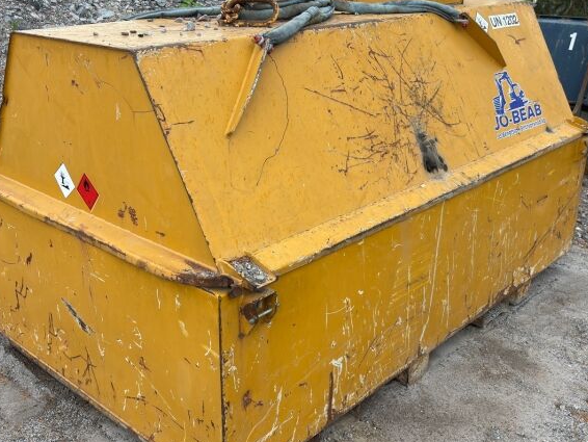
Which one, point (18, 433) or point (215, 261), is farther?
point (18, 433)

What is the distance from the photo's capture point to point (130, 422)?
279cm

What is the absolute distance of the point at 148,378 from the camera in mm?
2603

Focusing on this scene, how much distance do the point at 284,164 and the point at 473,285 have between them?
1482 mm

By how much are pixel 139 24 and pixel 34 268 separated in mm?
1181

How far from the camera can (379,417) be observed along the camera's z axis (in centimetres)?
318

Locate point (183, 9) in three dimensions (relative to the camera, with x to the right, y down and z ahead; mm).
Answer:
(-533, -1015, 3275)

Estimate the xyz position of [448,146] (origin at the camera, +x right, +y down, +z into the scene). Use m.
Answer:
(0.73, -0.35, 3.22)

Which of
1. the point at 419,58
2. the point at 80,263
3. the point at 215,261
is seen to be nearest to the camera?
the point at 215,261

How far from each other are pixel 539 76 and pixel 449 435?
7.32ft

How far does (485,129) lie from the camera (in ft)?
11.4

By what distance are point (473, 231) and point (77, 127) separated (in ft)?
6.26

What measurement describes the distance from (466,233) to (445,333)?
52 centimetres

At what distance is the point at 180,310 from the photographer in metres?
2.32

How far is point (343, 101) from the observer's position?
281 centimetres

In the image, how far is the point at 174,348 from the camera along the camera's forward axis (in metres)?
2.42

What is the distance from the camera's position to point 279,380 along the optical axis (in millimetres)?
2491

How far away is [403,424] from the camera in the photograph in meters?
3.14

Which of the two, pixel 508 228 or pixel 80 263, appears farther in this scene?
pixel 508 228

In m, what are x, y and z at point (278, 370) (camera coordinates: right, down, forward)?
(-0.05, 0.54, 2.47)

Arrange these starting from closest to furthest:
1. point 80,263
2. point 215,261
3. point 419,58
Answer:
point 215,261 < point 80,263 < point 419,58

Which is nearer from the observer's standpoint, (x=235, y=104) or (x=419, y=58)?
(x=235, y=104)

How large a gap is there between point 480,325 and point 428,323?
0.86 m
